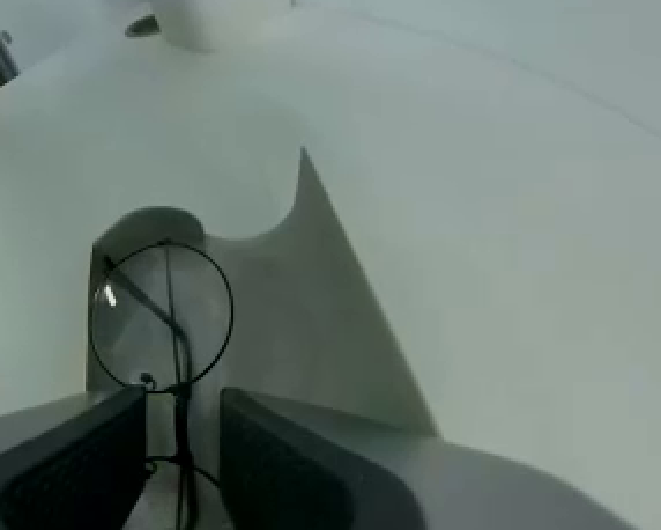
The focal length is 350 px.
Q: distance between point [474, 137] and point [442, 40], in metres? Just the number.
0.111

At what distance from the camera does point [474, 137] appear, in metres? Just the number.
0.199

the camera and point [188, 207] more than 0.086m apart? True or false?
True

